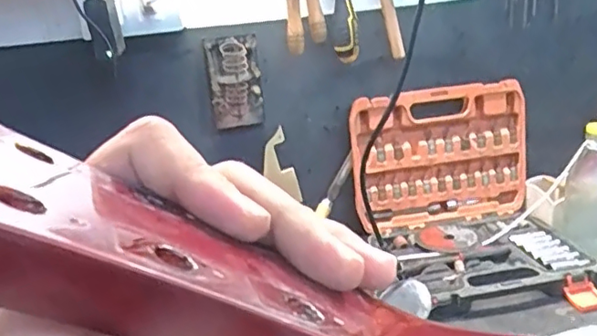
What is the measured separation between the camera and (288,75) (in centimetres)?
79.3

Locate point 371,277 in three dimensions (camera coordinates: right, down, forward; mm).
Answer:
(24, 35, 188)

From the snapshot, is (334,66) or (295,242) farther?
(334,66)

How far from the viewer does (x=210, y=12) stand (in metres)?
1.11

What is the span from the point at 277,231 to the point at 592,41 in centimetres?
82.4

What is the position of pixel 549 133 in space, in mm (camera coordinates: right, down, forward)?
(391, -53, 917)

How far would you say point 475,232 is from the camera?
813 mm

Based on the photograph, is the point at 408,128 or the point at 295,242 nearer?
the point at 295,242

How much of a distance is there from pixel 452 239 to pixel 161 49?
0.46m

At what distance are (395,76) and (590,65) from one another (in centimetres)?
30.2

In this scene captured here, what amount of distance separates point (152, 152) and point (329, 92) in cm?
63.7

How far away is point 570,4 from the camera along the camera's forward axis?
811 mm

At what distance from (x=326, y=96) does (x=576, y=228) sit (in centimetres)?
37.8

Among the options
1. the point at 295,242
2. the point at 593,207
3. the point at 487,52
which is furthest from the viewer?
the point at 487,52

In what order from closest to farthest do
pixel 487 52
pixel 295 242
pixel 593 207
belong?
pixel 295 242 → pixel 593 207 → pixel 487 52

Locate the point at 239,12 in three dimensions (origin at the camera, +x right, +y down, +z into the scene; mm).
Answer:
(-117, -310, 1171)

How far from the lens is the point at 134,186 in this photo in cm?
17.5

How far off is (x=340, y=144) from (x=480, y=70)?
0.23m

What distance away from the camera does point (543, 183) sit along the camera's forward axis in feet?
2.81

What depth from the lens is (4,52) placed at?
74.0 cm

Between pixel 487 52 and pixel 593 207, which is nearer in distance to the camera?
pixel 593 207

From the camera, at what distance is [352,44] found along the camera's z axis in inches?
29.62

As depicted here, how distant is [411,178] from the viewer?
0.84m
